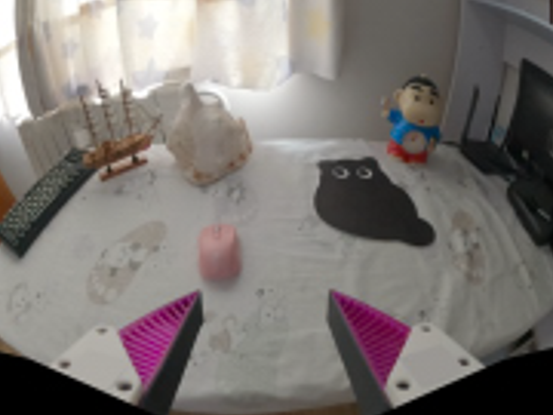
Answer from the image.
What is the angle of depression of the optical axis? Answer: Around 43 degrees.
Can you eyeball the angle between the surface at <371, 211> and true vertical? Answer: Around 90 degrees.
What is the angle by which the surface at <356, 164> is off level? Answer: Around 0 degrees.
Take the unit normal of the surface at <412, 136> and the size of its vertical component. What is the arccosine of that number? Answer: Around 89 degrees.
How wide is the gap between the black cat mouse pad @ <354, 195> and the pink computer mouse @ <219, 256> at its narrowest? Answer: Around 163 mm.
